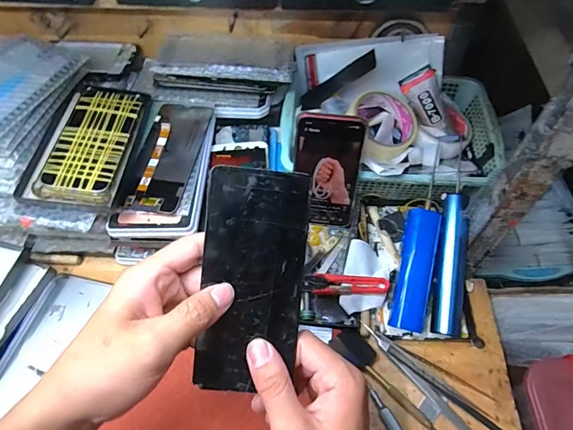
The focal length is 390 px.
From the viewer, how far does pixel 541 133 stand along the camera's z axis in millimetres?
303

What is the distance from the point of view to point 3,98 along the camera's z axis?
404mm

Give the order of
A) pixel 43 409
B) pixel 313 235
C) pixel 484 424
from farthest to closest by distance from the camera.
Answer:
pixel 313 235 > pixel 484 424 > pixel 43 409

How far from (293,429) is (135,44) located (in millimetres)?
517

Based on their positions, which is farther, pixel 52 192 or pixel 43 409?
pixel 52 192

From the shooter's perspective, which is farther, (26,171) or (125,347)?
(26,171)

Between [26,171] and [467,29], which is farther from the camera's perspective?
[467,29]

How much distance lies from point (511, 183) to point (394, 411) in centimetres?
24.2

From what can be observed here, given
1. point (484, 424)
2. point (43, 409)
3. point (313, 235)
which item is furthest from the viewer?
point (313, 235)

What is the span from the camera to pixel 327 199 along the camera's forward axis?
470mm

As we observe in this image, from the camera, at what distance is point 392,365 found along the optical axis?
406 mm

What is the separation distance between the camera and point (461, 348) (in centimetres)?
41.4

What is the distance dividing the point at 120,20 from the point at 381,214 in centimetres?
44.8

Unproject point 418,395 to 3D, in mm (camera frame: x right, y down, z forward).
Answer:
(132, 181, 389)

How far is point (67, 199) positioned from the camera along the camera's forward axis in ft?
1.32

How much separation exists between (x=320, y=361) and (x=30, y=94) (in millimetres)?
398

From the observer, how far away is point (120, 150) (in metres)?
0.44

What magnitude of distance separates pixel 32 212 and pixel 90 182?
6.4cm

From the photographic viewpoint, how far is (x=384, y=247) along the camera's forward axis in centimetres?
47.2

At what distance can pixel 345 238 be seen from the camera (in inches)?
19.03

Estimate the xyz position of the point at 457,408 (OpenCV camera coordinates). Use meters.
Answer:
(0.170, 0.192, 0.384)

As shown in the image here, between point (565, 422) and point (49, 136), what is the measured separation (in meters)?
0.64

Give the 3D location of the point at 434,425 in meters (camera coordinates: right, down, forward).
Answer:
(0.143, 0.203, 0.375)
